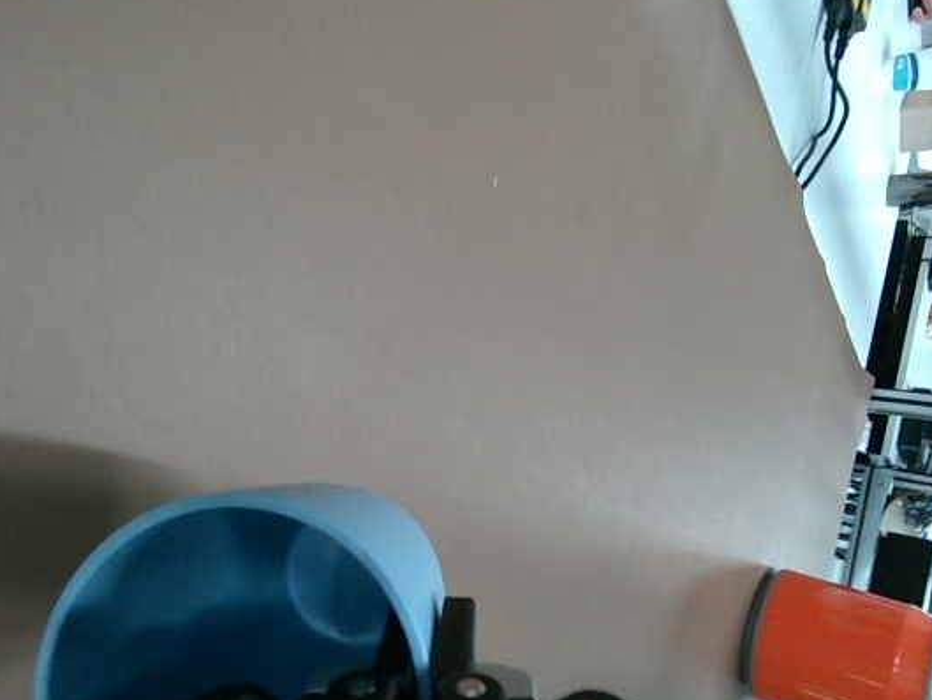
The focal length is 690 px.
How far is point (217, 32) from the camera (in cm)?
23.8
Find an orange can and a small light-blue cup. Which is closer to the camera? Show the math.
Orange can: pixel (844, 658), depth ≈ 82.8 cm
Small light-blue cup: pixel (265, 588), depth ≈ 20.1 cm
Depths: 20.1 < 82.8
Answer: small light-blue cup
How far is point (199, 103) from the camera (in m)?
0.237
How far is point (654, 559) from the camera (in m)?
0.617
